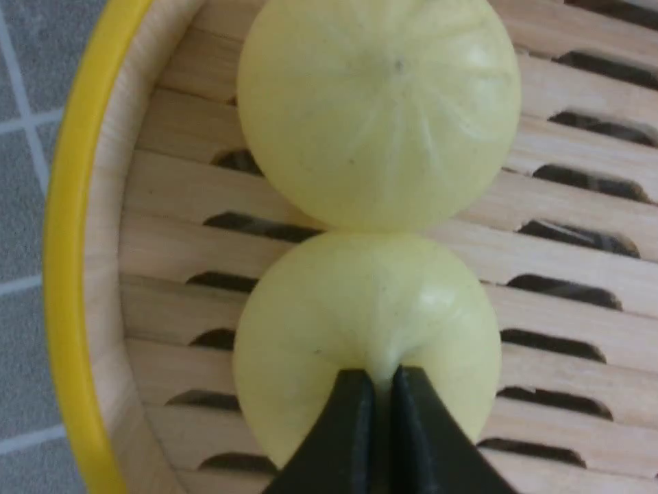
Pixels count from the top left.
<question>Guess how far point (42, 396) is from the lens.</question>
<answer>Maybe 16.3 centimeters.</answer>
<question>What's the as-the-crow-flies distance from point (456, 167) to point (42, 396)?</question>
<answer>It's about 12.3 centimeters.</answer>
<question>Point (486, 107) vs point (532, 260), which is nearer the lens?</question>
<answer>Point (486, 107), by the look of it.</answer>
<question>For this image, determine the depth of point (306, 378).</question>
<answer>It's 11.2 centimeters away.</answer>
